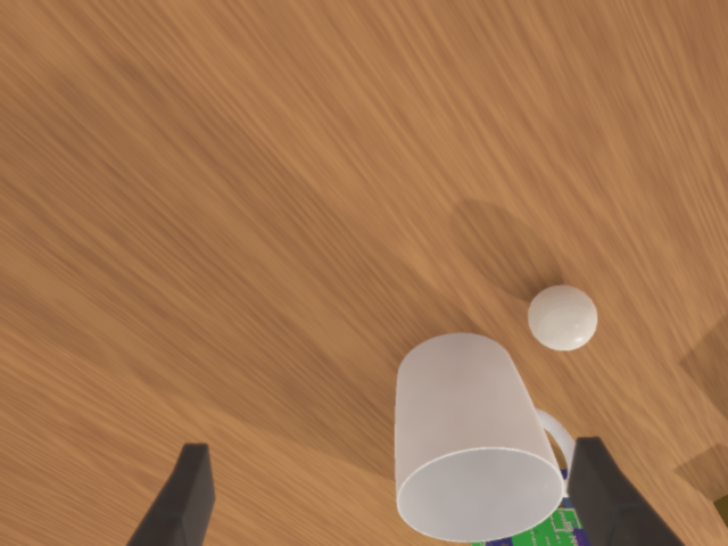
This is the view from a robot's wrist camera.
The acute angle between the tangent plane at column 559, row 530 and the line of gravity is 0°.
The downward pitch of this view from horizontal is 54°.
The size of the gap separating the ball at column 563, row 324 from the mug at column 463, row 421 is 2.7 cm.
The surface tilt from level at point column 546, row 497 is 89°.
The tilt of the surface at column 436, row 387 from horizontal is 86°.
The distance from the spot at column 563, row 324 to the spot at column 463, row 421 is 8.1 cm.
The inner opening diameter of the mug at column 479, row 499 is 9.3 cm.
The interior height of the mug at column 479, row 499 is 9.2 cm.
